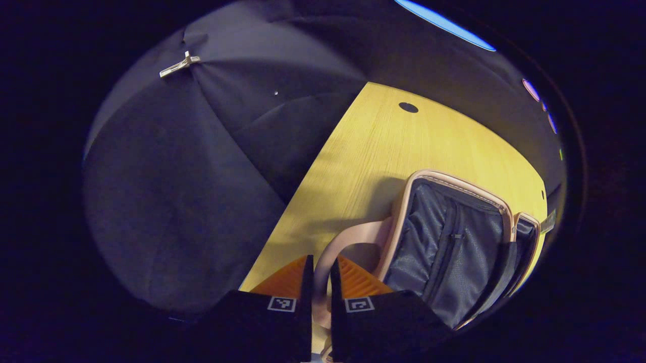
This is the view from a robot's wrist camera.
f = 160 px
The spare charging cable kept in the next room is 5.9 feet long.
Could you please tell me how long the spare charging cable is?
5.9 feet
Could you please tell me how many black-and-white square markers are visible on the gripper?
There are two square markers on the gripper.
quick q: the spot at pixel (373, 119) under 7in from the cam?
No.
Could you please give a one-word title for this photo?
Tabletop
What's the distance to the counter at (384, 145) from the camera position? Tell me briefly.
Maybe 11.4in.
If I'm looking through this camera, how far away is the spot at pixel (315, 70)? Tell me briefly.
The spot at pixel (315, 70) sits about 14.3in away.
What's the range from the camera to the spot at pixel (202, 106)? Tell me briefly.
10.6in from the camera.
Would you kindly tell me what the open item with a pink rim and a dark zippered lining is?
An open bag or case
